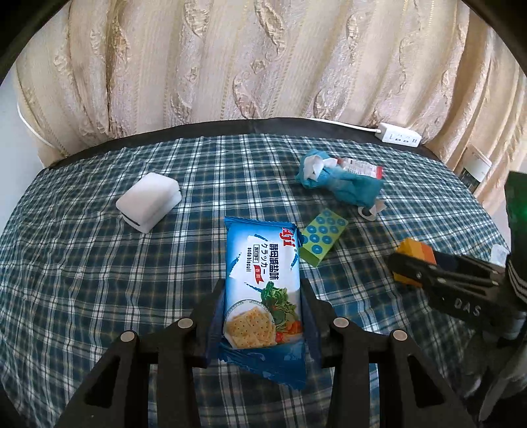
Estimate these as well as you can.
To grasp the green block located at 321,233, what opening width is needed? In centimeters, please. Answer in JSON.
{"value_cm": 2.9}
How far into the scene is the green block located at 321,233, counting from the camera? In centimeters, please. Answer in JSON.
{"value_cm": 18.0}
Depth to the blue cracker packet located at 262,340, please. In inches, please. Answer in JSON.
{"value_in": 3.7}
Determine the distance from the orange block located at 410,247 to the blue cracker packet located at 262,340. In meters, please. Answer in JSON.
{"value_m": 0.154}
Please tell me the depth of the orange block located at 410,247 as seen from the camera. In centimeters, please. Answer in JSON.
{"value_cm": 15.3}
